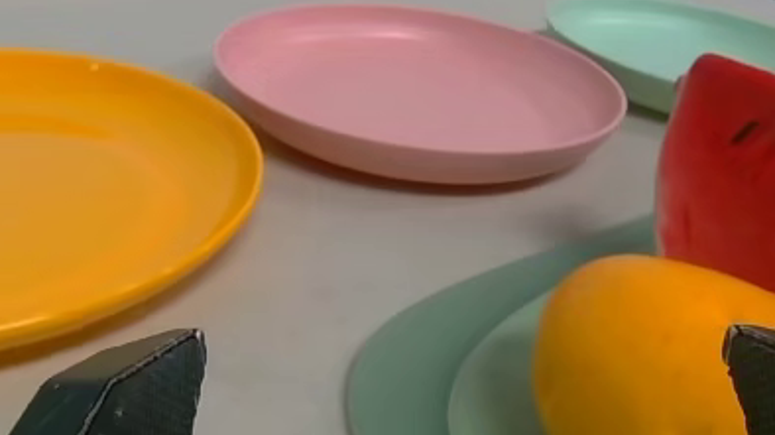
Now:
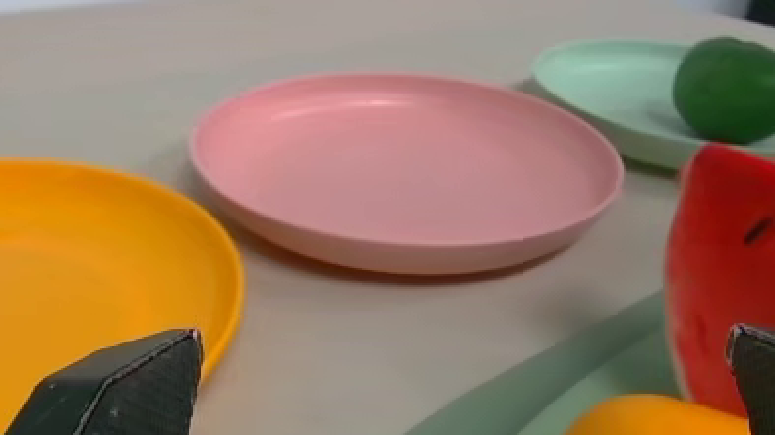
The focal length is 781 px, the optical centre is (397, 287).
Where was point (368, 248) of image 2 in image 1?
[381, 152]
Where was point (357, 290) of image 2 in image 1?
[367, 192]
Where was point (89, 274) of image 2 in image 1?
[116, 159]
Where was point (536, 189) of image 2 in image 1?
[541, 120]
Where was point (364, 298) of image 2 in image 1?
[374, 199]
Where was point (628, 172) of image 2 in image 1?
[630, 107]
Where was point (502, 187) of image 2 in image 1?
[510, 116]
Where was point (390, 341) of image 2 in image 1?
[397, 235]
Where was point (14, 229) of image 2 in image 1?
[45, 116]
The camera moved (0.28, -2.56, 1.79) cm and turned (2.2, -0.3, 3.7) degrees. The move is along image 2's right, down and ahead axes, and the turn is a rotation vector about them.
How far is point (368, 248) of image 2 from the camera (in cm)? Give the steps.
In image 1: (381, 152)
Lens distortion: small
Without the rotation = (381, 152) rotated by (-2.2, 0.3, -3.7) degrees = (378, 184)
Disparity in y = 184 - 248 = -64 px
Pixels from centre = 184 - 287 = -103 px
Depth = (focal length * move down - pixels from centre * move ahead) / disparity = (781 * (-2.56) - (-103) * 1.79) / (-64) = (-1999.36 - (-184.37)) / (-64) = -1814.99 / (-64) = 28.4 cm
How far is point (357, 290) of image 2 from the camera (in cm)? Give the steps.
In image 1: (367, 192)
Lens distortion: small
Without the rotation = (367, 192) rotated by (-2.2, 0.3, -3.7) degrees = (366, 224)
Disparity in y = 224 - 290 = -66 px
Pixels from centre = 224 - 287 = -63 px
Depth = (focal length * move down - pixels from centre * move ahead) / disparity = (781 * (-2.56) - (-63) * 1.79) / (-66) = (-1999.36 - (-112.77)) / (-66) = -1886.59 / (-66) = 28.6 cm
